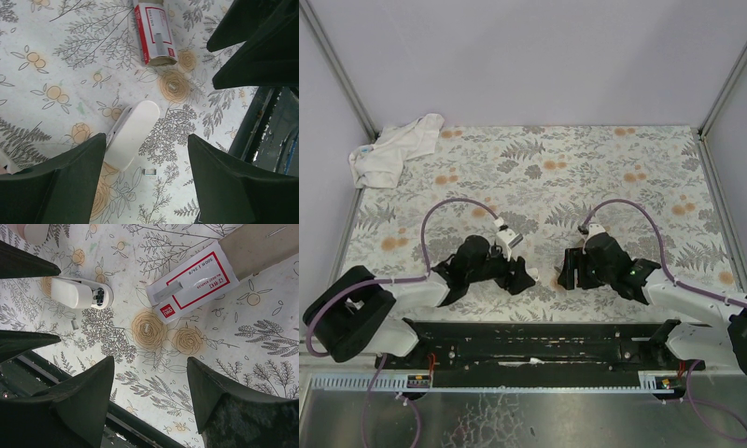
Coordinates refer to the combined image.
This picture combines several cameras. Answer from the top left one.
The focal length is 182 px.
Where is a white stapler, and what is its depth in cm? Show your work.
Location: (133, 136)
Edge pixels: (108, 164), (151, 100)
Span in pixels = √((151 − 108)² + (164 − 100)²) = 77 px
Actual span ≈ 6.3 cm
Distance = focal length × actual span / span in pixels = 182 × 6.3 / 77 = 14.9 cm
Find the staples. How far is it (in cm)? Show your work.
Location: (154, 32)
Edge pixels: (139, 35), (170, 29)
Span in pixels = √((170 − 139)² + (35 − 29)²) = 32 px
Actual span ≈ 3.7 cm
Distance = focal length × actual span / span in pixels = 182 × 3.7 / 32 = 21.0 cm
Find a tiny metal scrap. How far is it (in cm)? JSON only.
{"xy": [150, 172], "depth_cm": 18.9}
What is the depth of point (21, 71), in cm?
15.8
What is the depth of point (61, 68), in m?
0.17
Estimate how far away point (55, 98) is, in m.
0.17
